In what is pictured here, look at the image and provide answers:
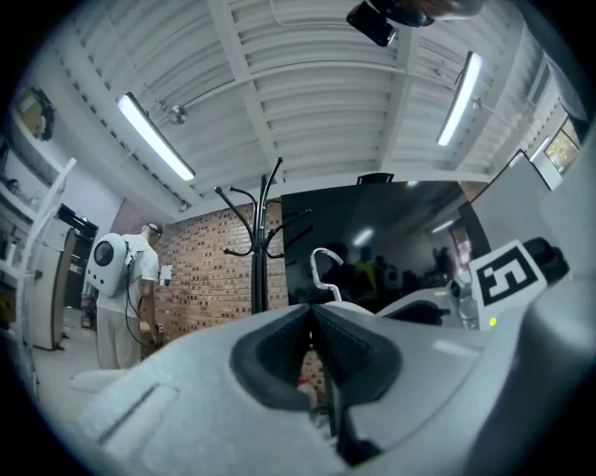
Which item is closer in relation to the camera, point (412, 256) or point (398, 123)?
point (412, 256)

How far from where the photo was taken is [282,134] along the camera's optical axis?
4.340 feet

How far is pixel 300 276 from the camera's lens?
0.492 metres

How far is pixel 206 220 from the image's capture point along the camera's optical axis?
5.467 ft

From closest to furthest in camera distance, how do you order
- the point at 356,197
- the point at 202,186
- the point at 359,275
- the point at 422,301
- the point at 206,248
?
the point at 422,301
the point at 359,275
the point at 356,197
the point at 206,248
the point at 202,186

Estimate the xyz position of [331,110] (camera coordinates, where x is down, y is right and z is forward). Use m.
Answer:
(-1.277, 0.294, 1.111)

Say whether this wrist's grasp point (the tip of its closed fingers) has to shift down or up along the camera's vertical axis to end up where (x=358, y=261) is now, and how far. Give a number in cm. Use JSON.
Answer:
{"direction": "down", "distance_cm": 3.6}

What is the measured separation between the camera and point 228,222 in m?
1.590

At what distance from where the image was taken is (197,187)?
178.5 centimetres

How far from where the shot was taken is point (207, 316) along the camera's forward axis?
114.5 centimetres

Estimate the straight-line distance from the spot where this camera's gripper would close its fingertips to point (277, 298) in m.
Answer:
1.163

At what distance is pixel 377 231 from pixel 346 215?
0.460 feet

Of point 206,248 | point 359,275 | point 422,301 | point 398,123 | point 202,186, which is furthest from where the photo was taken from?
point 202,186

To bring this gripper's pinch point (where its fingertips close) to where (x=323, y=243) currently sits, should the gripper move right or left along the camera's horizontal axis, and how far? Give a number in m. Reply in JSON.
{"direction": "right", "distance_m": 0.072}

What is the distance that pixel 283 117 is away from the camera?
3.805 feet

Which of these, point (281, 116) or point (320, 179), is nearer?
point (281, 116)

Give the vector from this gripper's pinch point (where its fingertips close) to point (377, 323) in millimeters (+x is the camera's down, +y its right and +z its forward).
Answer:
(-3, 35, -42)

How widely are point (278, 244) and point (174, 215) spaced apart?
1945 millimetres

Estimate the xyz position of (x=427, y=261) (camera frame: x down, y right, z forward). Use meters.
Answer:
(0.099, 0.496, 0.444)

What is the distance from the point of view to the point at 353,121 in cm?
121.6

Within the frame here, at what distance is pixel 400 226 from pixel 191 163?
226.0 cm

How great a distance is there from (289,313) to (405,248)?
0.566 m

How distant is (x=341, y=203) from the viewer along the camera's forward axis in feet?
1.951

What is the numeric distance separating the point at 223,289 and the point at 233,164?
150.7cm

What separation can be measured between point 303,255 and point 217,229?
4.912 ft

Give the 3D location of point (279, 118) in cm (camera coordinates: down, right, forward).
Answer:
(-120.2, -23.0, 116.4)
